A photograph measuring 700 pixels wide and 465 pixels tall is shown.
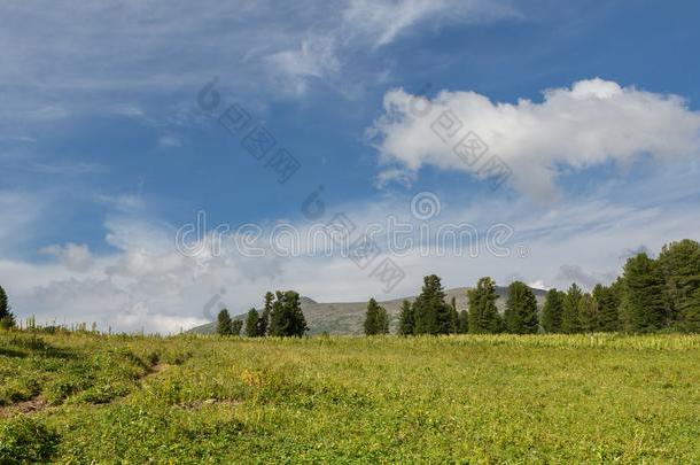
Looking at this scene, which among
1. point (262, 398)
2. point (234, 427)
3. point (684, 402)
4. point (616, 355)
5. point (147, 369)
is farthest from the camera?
point (616, 355)

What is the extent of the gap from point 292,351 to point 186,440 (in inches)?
1254

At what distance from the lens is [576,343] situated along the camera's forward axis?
57.4 m

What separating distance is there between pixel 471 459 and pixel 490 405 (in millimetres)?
7977

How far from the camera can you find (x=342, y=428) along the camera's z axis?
16.9 m

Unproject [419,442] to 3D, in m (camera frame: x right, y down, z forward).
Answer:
(2.09, 6.31, 15.59)

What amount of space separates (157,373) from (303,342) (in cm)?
3290

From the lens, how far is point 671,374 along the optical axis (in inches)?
1312

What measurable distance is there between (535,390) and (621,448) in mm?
10954

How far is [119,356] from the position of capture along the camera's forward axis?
2984 centimetres

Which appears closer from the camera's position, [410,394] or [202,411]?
[202,411]

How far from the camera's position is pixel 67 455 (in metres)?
13.1

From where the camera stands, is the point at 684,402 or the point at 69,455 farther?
the point at 684,402

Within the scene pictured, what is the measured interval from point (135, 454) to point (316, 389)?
36.1ft

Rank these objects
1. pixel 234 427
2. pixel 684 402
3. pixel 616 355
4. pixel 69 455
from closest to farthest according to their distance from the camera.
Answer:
pixel 69 455 < pixel 234 427 < pixel 684 402 < pixel 616 355

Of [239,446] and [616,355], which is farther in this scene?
[616,355]

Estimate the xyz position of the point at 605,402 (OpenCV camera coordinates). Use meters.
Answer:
(11.67, 7.76, 23.72)

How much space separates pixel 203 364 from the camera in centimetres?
3238

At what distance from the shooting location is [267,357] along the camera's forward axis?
1521 inches

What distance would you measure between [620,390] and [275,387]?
1826cm

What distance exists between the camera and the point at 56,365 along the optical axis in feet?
81.7

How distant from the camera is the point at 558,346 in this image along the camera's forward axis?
5544cm

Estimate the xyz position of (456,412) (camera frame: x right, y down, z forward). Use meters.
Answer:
(4.13, 7.01, 20.19)
